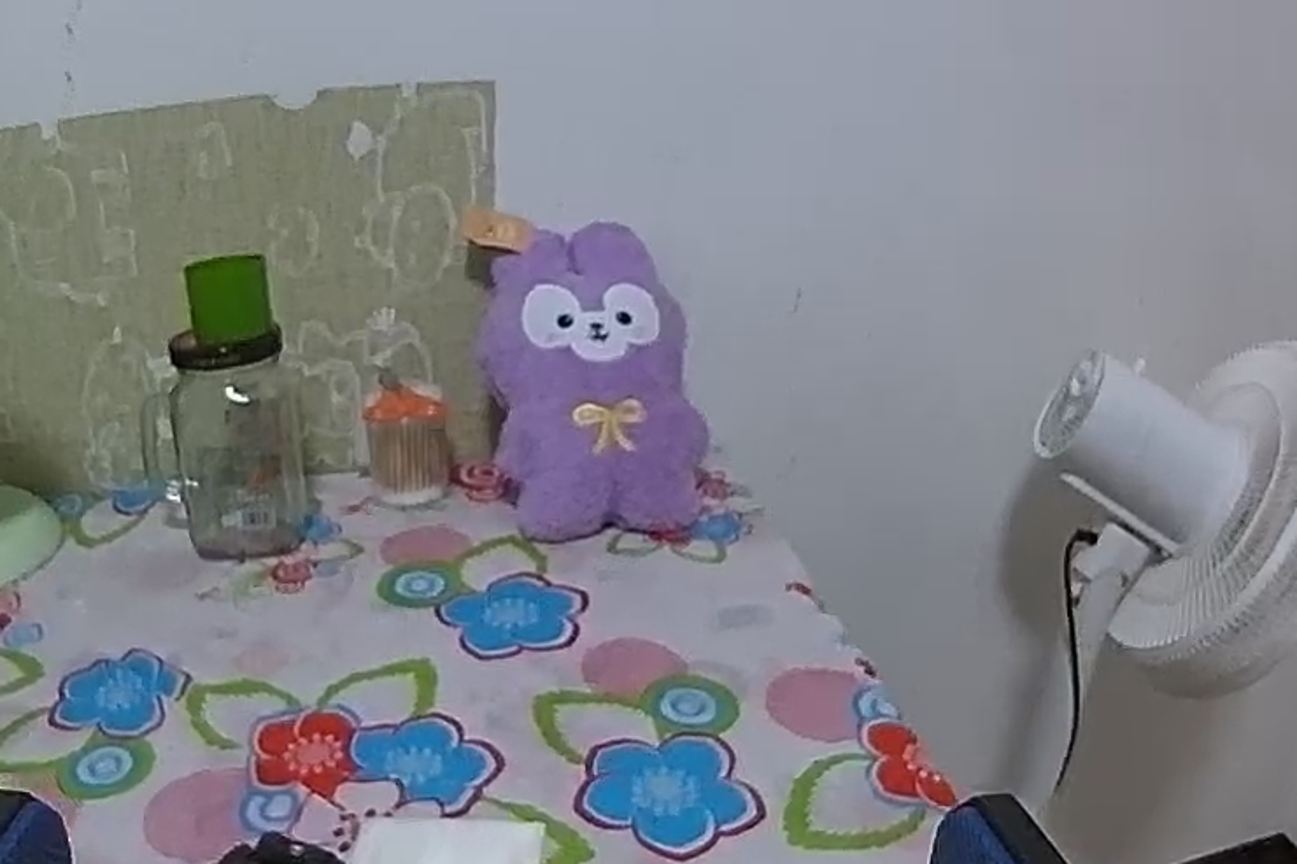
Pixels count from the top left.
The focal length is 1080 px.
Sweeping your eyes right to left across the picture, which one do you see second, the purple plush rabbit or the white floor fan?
the purple plush rabbit

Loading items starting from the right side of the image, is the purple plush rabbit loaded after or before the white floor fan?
after

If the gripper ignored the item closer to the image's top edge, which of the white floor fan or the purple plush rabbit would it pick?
the white floor fan

